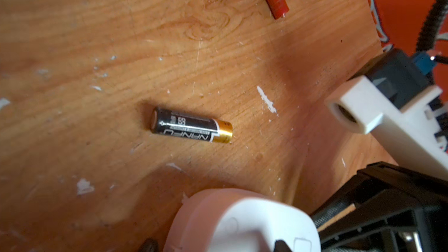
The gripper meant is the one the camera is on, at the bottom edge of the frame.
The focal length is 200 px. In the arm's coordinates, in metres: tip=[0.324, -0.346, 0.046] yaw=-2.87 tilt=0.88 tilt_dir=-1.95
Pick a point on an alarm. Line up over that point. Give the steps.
Alarm: pixel (237, 243)
Spot straight below the gripper: (221, 250)
Error right in the image ~ -0.004 m
Error up in the image ~ 0.007 m
Image right, in the arm's axes = (cos(yaw), sin(yaw)) = (cos(-2.87), sin(-2.87)) = (-0.963, -0.268)
Image up, in the arm's axes = (-sin(yaw), cos(yaw)) = (0.268, -0.963)
Move = error right * image right + error up * image up = -0.004 * (-0.963, -0.268) + 0.007 * (0.268, -0.963) = (0.006, -0.006) m
Goal = tip + move = (0.324, -0.346) + (0.006, -0.006) = (0.330, -0.352) m
Length of the move = sqrt(0.006**2 + (-0.006)**2) = 0.008 m
Lined up already (within 0.02 m)? 0.008 < 0.02, so yes
